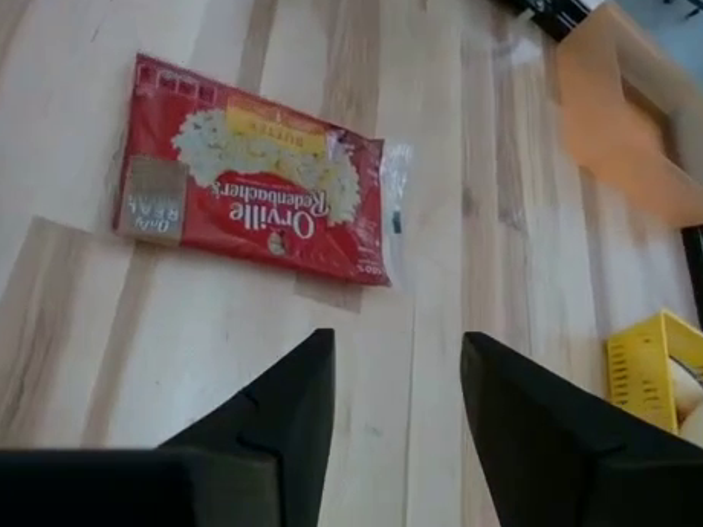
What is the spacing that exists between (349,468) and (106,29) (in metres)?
0.271

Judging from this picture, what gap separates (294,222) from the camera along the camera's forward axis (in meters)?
0.281

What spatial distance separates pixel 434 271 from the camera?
13.96 inches

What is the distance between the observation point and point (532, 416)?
0.237 ft

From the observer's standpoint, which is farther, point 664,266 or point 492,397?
point 664,266

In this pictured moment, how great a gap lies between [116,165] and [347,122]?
6.35 inches

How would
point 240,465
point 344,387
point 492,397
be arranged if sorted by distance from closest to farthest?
point 240,465 → point 492,397 → point 344,387

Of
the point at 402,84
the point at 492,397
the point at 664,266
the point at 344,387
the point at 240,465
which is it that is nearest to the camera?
the point at 240,465

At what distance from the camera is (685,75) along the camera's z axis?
64.0 centimetres

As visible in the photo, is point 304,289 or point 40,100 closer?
point 40,100

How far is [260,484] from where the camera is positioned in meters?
0.051

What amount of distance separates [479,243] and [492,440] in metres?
0.320

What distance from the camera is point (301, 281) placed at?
0.945 feet

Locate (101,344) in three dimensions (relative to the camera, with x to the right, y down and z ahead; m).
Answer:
(-0.111, 0.036, 0.219)

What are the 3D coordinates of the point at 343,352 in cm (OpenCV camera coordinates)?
(-0.5, 5.2, 29.0)

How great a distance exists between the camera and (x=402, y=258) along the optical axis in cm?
34.0

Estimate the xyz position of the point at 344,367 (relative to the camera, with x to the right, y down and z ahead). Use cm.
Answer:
(-0.4, 6.0, 28.7)

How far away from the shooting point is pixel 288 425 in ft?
0.210

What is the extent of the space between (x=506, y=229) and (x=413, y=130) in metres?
0.117

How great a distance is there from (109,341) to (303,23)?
0.256 meters

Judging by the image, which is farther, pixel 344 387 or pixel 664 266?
pixel 664 266

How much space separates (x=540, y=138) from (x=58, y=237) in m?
0.442

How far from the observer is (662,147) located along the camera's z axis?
2.227ft
